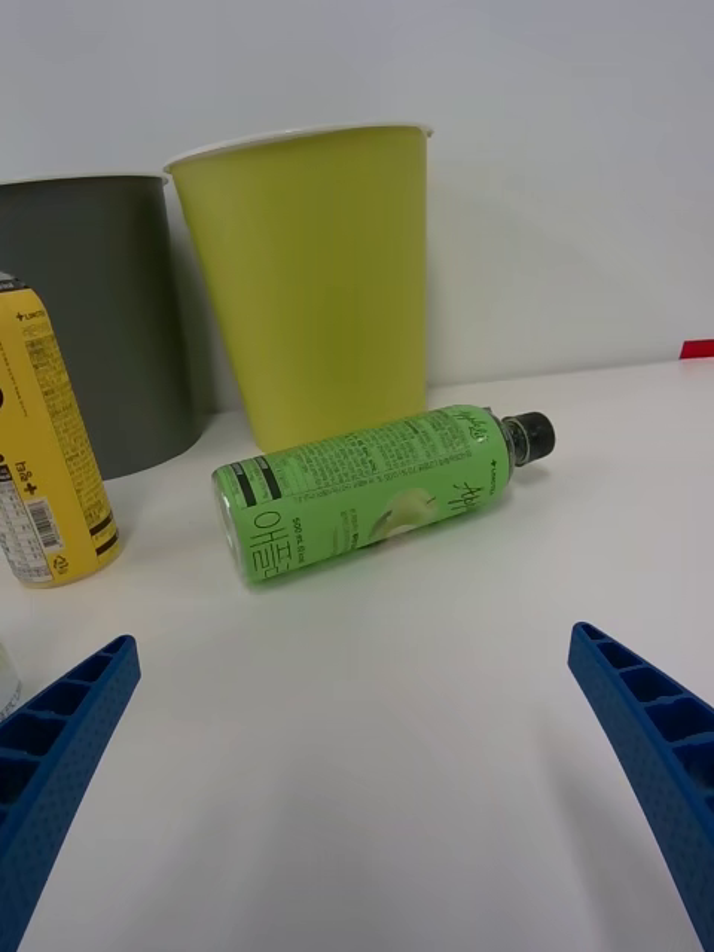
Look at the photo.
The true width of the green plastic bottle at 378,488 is 6.1 cm.
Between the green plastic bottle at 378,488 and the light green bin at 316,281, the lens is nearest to the green plastic bottle.
